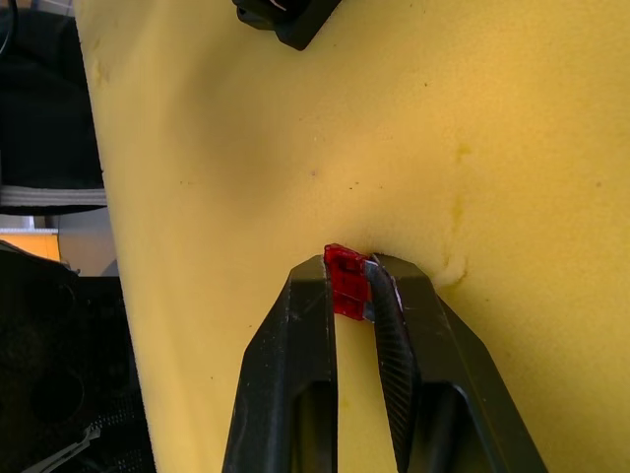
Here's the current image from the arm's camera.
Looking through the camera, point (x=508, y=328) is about 7.4 centimetres away.
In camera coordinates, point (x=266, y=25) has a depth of 11.8 centimetres.
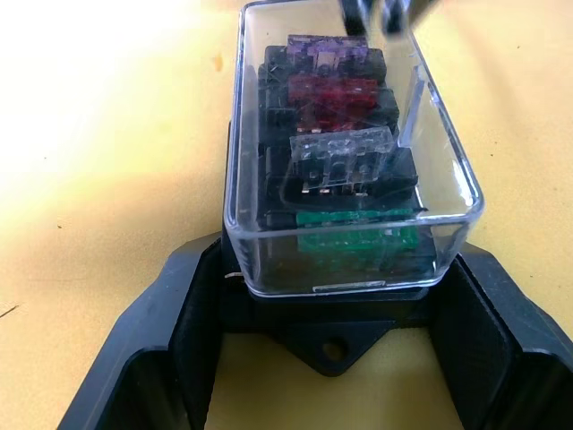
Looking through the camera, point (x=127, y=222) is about 10.0 centimetres away.
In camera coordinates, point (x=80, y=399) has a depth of 5.1 centimetres.
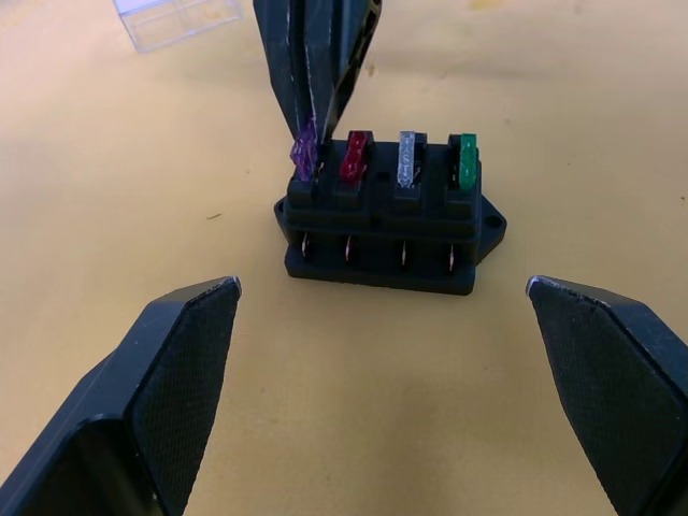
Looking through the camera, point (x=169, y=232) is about 17.1 centimetres away.
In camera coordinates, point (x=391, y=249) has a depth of 13.9 centimetres.
